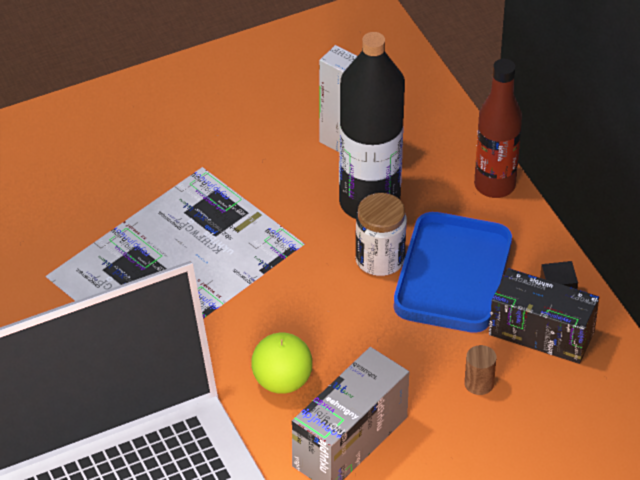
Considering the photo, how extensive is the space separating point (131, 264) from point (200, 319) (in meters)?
0.268

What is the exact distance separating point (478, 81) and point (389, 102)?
5.178 feet

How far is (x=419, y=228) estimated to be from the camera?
350.3 centimetres

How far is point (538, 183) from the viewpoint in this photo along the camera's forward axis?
4.140m

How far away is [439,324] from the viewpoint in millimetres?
3386

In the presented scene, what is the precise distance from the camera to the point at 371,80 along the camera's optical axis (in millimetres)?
3334

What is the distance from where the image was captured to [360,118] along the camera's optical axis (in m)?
3.369

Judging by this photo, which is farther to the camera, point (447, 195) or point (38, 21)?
point (38, 21)

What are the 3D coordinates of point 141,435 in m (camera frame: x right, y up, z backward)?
(-0.232, -0.255, -3.248)

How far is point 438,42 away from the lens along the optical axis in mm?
4983

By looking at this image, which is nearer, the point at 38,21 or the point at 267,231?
the point at 267,231

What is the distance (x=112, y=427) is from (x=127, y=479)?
0.262ft

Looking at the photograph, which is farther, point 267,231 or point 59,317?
point 267,231

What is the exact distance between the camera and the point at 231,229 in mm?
3507

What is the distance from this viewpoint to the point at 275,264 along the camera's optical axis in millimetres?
3464

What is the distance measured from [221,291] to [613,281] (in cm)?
82.1

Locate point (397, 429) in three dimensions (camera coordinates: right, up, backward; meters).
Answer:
(0.102, -0.249, -3.271)
